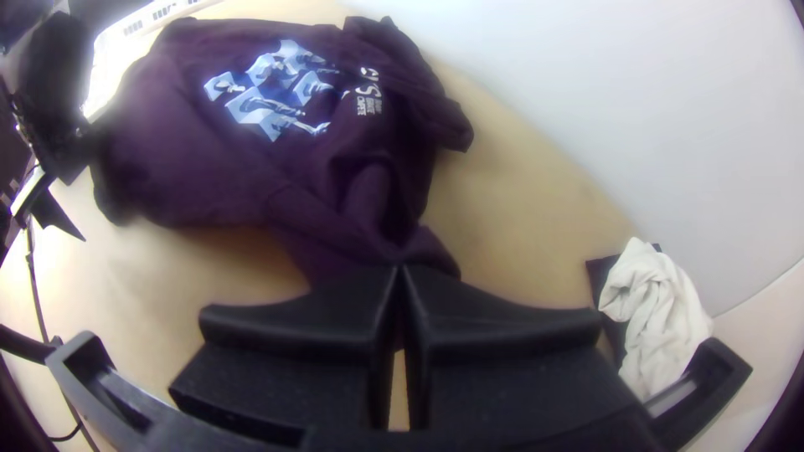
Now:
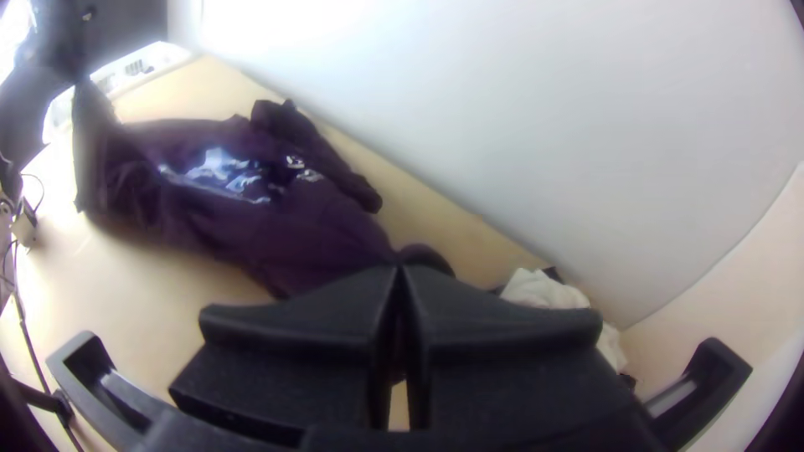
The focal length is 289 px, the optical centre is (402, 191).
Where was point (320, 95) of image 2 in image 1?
[415, 27]
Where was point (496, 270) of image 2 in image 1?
[607, 237]
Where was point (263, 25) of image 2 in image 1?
out of view
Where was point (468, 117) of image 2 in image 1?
[585, 66]
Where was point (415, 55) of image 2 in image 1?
out of view
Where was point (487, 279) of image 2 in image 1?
[599, 245]
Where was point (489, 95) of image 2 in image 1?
[610, 45]
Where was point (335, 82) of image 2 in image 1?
[435, 13]
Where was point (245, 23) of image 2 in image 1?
out of view
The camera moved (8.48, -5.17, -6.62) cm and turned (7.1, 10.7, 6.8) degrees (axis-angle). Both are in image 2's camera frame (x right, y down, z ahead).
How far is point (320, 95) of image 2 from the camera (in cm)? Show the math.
In image 1: (415, 27)
Lens distortion: too large to triangulate
Depth by eye ≈ 67.5 cm
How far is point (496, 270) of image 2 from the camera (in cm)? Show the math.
In image 1: (607, 237)
Lens distortion: too large to triangulate
Depth by eye ≈ 44.7 cm
